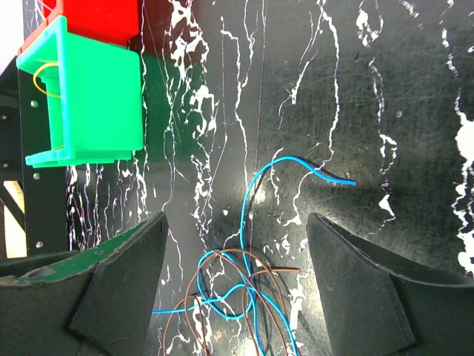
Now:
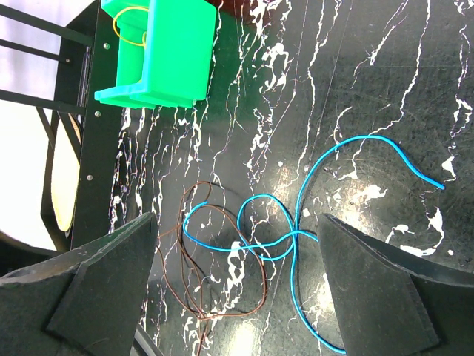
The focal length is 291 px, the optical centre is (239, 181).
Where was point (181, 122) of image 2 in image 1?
[124, 174]
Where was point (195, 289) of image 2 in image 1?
[167, 351]
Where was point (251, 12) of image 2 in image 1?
[172, 56]
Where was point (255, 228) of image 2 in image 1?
[213, 282]
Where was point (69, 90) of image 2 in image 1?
[11, 148]
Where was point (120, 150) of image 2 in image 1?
[72, 206]
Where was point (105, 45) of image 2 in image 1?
[33, 103]
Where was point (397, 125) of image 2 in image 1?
[329, 165]
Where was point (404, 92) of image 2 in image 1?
[329, 129]
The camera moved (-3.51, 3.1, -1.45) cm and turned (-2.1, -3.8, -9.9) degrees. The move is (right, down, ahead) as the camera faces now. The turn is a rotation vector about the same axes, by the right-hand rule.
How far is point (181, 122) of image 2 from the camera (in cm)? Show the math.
Match in image 1: (124, 174)
Lens distortion: small
Without the rotation = (124, 174) rotated by (2.1, 3.8, 9.9) degrees = (149, 146)
Shift in x = 149 - 181 = -32 px
Pixels from centre = 149 - 239 = -90 px
Depth = (focal length * move right - pixels from centre * move ahead) / shift = (291 * (-3.51) - (-90) * (-1.45)) / (-32) = (-1021.41 - 130.5) / (-32) = -1151.91 / (-32) = 36.0 cm
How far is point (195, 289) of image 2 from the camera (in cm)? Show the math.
Match in image 1: (167, 351)
Lens distortion: small
Without the rotation = (167, 351) rotated by (2.1, 3.8, 9.9) degrees = (162, 322)
Shift in x = 162 - 195 = -33 px
Pixels from centre = 162 - 239 = -77 px
Depth = (focal length * move right - pixels from centre * move ahead) / shift = (291 * (-3.51) - (-77) * (-1.45)) / (-33) = (-1021.41 - 111.65) / (-33) = -1133.06 / (-33) = 34.3 cm
